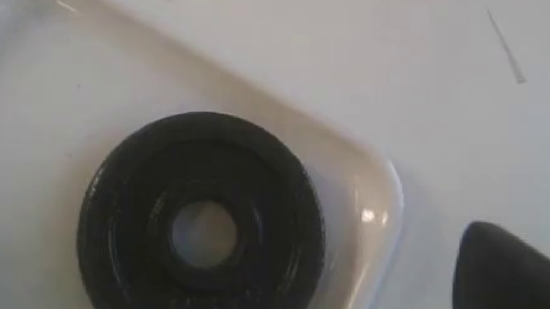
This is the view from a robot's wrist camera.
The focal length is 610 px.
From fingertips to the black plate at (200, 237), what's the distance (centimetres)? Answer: Close to 11.4 cm.
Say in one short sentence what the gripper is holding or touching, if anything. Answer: The gripper doesn't appear to be holding or touching anything in view.
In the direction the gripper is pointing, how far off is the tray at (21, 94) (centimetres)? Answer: Looks like 13.7 cm.
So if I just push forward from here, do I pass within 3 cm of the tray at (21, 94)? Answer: nope
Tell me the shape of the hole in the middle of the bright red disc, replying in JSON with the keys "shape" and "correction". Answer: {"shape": "round", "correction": "The disc is black, not bright red."}
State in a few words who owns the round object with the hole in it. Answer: Can't tell from the photo.
